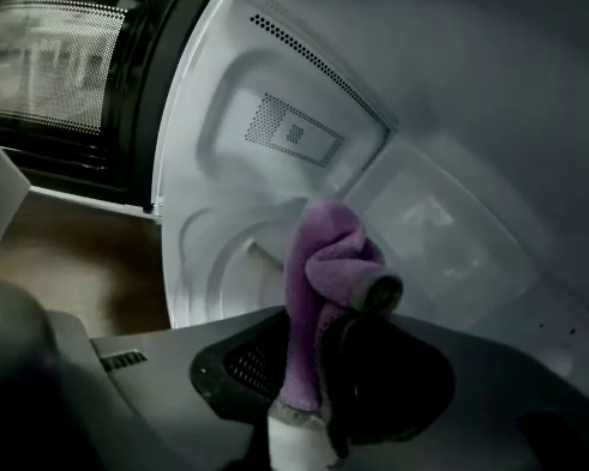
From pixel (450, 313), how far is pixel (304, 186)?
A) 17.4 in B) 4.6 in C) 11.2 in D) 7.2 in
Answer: C)
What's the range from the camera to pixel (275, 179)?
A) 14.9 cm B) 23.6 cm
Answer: B)
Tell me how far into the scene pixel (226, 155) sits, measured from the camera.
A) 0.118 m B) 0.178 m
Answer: B)
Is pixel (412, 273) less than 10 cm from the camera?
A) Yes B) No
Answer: B)
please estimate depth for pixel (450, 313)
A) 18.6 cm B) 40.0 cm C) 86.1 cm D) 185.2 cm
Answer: A)
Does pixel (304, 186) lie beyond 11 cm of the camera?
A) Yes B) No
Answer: A)
